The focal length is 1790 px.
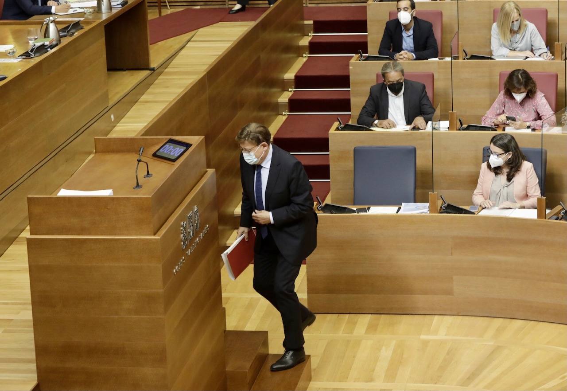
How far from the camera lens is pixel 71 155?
30.4 ft

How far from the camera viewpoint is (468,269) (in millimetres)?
8516

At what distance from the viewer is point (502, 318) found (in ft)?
28.1

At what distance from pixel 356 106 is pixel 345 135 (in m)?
1.65

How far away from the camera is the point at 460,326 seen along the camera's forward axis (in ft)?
27.6

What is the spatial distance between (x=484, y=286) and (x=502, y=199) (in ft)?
1.53

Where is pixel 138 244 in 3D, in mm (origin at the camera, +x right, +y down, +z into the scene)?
(-423, 142, 5234)

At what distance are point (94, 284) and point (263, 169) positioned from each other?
173 cm

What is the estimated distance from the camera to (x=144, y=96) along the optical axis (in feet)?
36.3

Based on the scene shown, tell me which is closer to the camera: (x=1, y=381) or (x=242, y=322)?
(x=1, y=381)

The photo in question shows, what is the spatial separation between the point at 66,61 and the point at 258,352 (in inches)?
104

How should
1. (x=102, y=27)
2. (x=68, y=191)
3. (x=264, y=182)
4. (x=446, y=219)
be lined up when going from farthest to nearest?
(x=102, y=27) → (x=446, y=219) → (x=264, y=182) → (x=68, y=191)

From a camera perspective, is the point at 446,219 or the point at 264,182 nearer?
the point at 264,182

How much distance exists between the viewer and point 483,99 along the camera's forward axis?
11.0 meters

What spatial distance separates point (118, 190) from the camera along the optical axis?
5.49 meters

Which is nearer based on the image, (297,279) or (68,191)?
(68,191)

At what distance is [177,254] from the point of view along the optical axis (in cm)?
557

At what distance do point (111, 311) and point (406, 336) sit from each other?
317 cm

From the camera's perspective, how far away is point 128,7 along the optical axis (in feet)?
36.1

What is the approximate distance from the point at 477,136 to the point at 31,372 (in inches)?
159

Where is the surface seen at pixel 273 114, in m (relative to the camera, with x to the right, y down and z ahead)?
(-0.07, -0.57, 12.48)

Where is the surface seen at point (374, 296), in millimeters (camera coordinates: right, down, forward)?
(445, 495, 8758)

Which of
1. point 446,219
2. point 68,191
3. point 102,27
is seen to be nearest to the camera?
point 68,191
